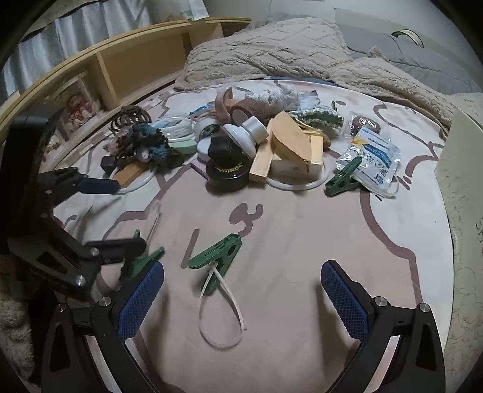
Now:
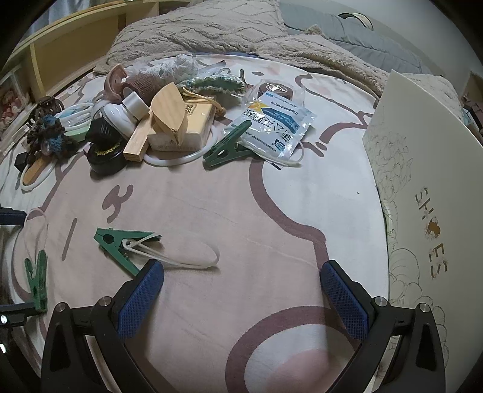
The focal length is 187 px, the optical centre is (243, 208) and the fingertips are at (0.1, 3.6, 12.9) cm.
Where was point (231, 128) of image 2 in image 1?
[343, 162]
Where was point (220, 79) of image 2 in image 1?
[325, 113]
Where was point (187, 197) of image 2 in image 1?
[316, 219]
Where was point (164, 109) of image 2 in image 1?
[288, 138]
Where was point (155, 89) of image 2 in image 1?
[266, 115]
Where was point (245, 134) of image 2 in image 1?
[356, 169]
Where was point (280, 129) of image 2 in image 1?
[379, 165]
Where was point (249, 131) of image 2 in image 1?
[359, 167]
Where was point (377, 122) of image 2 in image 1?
[446, 156]
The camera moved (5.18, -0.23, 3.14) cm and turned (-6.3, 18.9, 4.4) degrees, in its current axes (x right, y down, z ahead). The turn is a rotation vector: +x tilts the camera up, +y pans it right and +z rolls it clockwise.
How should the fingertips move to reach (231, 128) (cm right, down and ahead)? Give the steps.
Same point in image 1: (343, 162)
Lens distortion: too large to triangulate
Estimated depth ≈ 16.7 cm
Right of the camera ≈ -1.2 cm
Down from the camera ≈ -7.6 cm
Offset = (right, down, depth) - fingertips = (-1.2, -7.6, 16.7) - (0.1, 3.6, 12.9) = (-1.3, -11.2, 3.8) cm
Would closing now pinch that exact spot? no
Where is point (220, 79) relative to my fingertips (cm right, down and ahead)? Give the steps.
Same point in image 1: (325, 113)
Lens distortion: too large to triangulate
Estimated depth ≈ 17.5 cm
Right of the camera ≈ -2.6 cm
Down from the camera ≈ -14.6 cm
Offset = (right, down, depth) - fingertips = (-2.6, -14.6, 17.5) - (0.1, 3.6, 12.9) = (-2.7, -18.2, 4.6) cm
Would closing now pinch that exact spot? no
